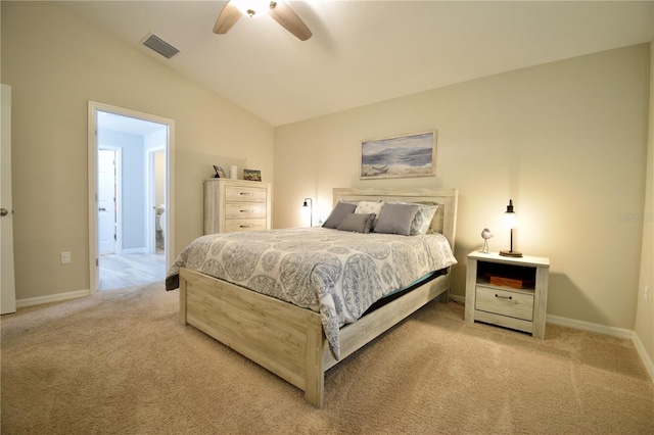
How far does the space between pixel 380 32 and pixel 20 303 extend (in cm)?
416

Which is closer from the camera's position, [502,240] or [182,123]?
[502,240]

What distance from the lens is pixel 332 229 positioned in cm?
330

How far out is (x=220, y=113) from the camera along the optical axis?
14.1 feet

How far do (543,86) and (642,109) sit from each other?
72 centimetres

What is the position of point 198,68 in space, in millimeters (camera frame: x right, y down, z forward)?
(-1598, -1853, 3691)

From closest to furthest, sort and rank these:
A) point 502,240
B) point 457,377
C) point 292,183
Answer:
point 457,377 → point 502,240 → point 292,183

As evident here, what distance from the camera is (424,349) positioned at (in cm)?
214

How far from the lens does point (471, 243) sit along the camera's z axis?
10.3 feet

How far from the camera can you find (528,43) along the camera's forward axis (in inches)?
97.3

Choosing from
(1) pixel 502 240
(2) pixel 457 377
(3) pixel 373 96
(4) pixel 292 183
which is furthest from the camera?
(4) pixel 292 183

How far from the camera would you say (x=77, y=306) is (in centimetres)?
284

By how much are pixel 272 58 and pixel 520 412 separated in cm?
362

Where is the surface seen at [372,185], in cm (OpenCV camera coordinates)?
(59, -42, 386)

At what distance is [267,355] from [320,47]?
280 cm

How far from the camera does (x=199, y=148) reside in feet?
13.5

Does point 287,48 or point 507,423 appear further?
point 287,48

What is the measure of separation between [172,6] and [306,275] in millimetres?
2830

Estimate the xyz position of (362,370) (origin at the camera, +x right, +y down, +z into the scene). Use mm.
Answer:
(222, 961, 1862)

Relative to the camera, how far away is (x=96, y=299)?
3.05 m

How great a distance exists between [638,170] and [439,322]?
197cm

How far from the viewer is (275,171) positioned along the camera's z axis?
5.08 m

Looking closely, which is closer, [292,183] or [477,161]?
[477,161]
